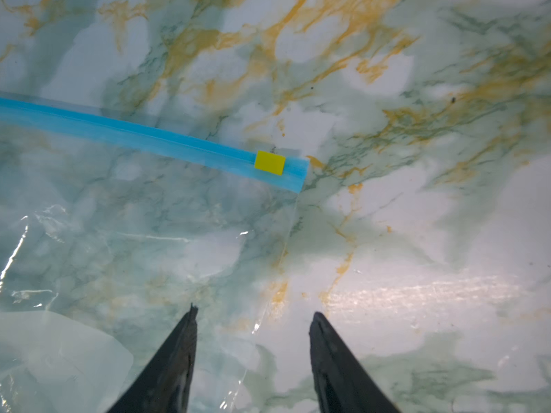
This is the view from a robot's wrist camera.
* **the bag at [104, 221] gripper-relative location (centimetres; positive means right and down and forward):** [-9.2, -0.8, 6.1]
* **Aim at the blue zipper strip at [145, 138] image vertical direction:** up
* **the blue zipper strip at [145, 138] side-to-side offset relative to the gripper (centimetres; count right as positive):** -5.8
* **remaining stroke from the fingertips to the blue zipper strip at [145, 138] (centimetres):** 6.6
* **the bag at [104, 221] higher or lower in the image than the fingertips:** higher
